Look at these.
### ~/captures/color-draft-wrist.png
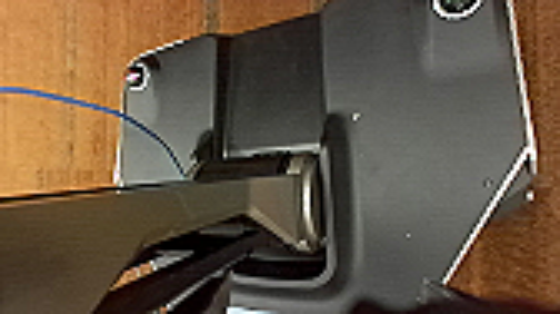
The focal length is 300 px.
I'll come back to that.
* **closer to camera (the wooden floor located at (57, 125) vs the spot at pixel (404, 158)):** the spot at pixel (404, 158)
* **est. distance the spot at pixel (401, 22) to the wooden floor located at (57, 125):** 124.1 centimeters
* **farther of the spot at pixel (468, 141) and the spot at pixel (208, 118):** the spot at pixel (208, 118)
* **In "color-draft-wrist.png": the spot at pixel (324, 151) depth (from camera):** 38.8 centimeters
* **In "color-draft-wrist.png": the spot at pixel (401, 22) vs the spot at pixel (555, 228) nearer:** the spot at pixel (401, 22)
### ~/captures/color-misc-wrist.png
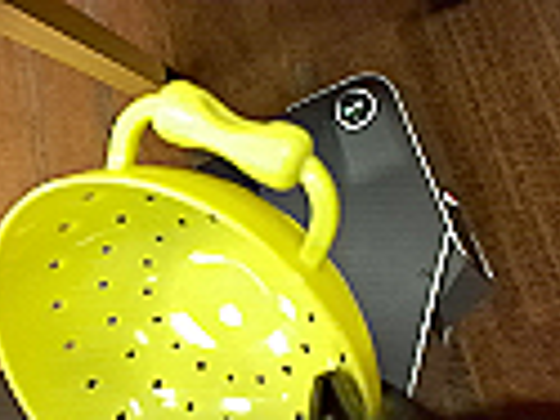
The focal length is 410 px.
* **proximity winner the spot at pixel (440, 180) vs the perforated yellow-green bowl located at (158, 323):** the perforated yellow-green bowl located at (158, 323)
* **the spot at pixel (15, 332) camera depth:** 14.3 centimeters
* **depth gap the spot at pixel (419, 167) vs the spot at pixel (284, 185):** 34.7 centimeters
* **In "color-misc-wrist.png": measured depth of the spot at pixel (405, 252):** 46.8 centimeters
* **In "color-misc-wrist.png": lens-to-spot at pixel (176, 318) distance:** 16.1 centimeters
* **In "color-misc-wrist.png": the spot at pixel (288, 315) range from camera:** 15.4 centimeters
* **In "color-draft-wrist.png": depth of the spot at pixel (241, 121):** 50.8 centimeters
